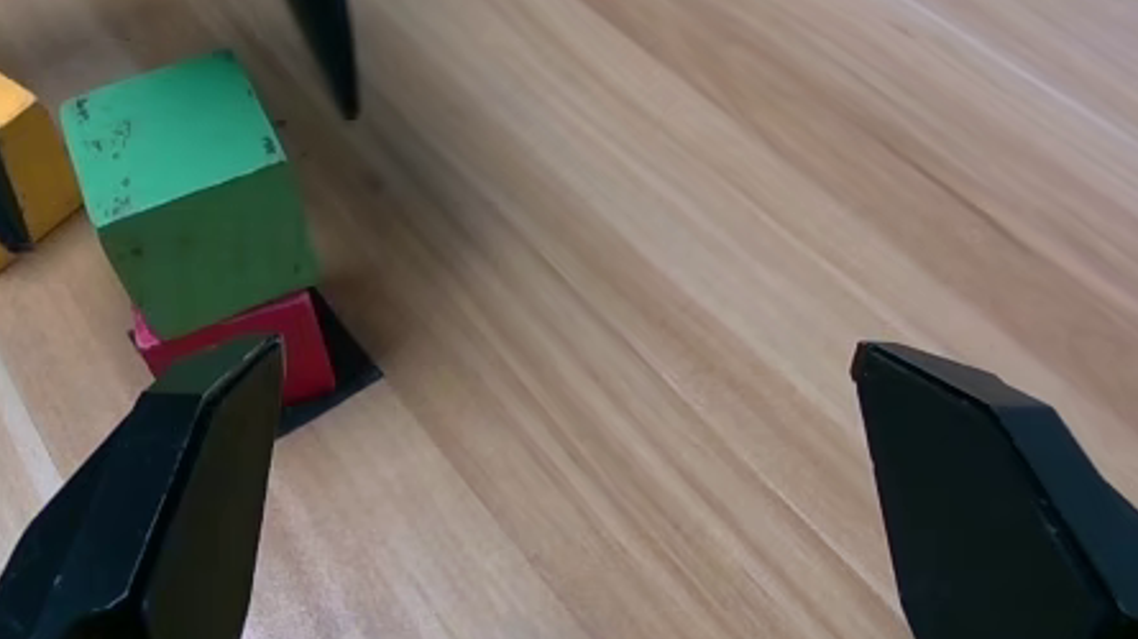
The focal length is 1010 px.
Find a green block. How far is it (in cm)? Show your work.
Pixel: (182, 169)
Edges: (146, 74), (236, 314)
Size in pixels = √((236 - 146)² + (314 - 74)²) = 256 px
Actual size ≈ 5.6 cm
Distance = focal length · actual size / size in pixels = 1010 · 5.6 / 256 = 22.1 cm
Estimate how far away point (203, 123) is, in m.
0.212
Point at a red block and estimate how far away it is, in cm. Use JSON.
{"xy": [303, 369], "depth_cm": 25.0}
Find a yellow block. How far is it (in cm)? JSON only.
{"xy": [24, 131], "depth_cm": 27.8}
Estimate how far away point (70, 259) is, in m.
0.293
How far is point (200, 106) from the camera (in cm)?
21.6
